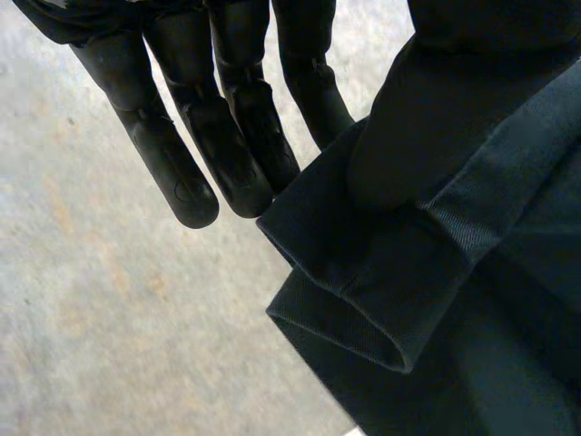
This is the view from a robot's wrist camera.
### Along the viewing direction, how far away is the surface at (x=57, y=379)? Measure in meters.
0.581 m.

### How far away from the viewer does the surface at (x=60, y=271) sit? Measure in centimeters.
60.6 cm.

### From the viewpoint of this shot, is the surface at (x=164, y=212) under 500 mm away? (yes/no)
No.

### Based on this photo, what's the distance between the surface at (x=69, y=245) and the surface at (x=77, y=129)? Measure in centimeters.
21.3 cm.

